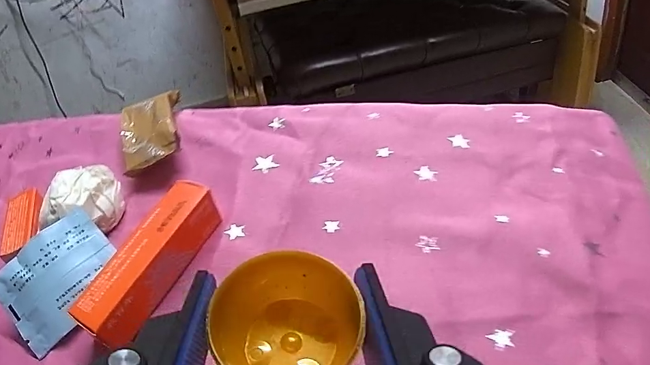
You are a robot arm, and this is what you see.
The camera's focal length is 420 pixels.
(1) Measuring sideways from the longer orange box at 145,267, which edge of the frame, left or right, could a ruler reach in the shortest distance?
Solution: Left
(2) If the light blue printed packet at 66,255's image x-coordinate (increasing rightward) were mistakenly reported using the yellow cup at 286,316's, would the value be too large or too small?
Solution: Too large
(3) Which side of the yellow cup needs a block so the light blue printed packet at 66,255 can't slide sideways into it, right or left, from the camera's view?
Solution: Left
(4) Relative to the light blue printed packet at 66,255, does the yellow cup belong to the background or the foreground of the shot?
Solution: The foreground
(5) If the gripper always grabs whichever remaining object is closest to the camera, would it grab the yellow cup earlier than the brown plastic-wrapped package?
Solution: Yes
